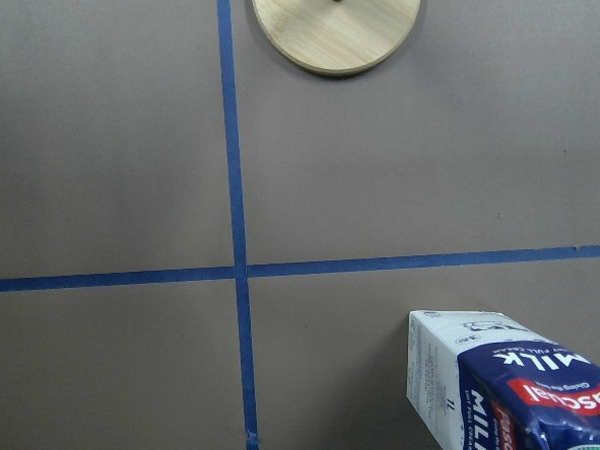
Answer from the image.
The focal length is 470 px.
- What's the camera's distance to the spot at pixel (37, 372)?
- It's roughly 370 mm from the lens.
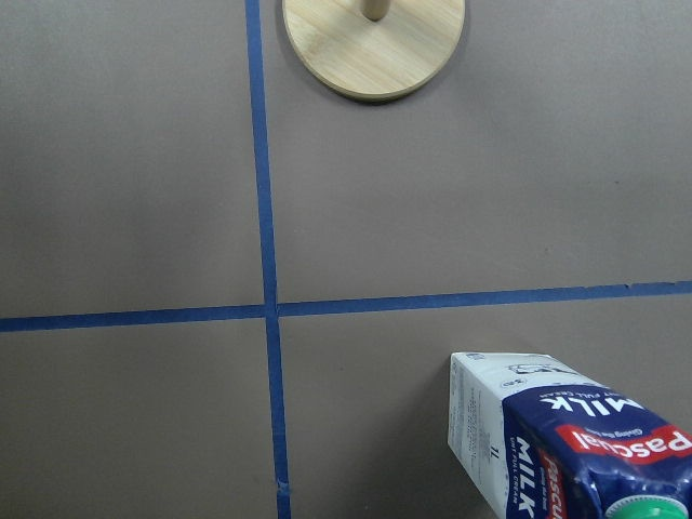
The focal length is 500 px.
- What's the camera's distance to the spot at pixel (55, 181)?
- It's roughly 355 mm from the lens.
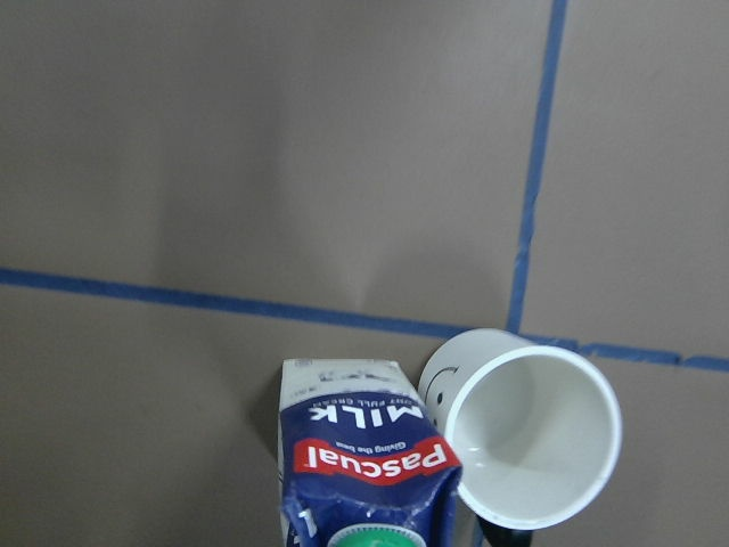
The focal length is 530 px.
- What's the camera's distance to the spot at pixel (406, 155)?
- It's roughly 379 mm from the lens.
